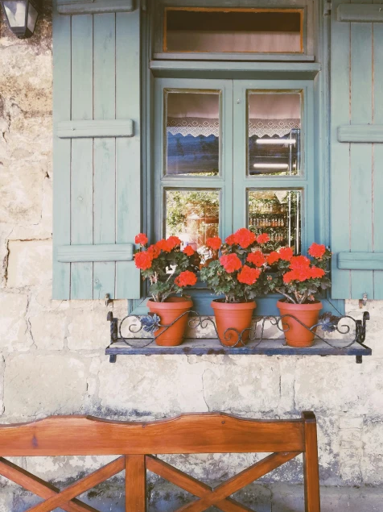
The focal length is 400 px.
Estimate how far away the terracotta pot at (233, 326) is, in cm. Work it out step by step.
Edge pixels: (232, 302), (232, 347)
True size ≈ 22.4 cm
Apparent size = 347 − 302 = 45 px
Depth = focal length × true size ÷ apparent size = 400 × 22.4 ÷ 45 = 199.1 cm
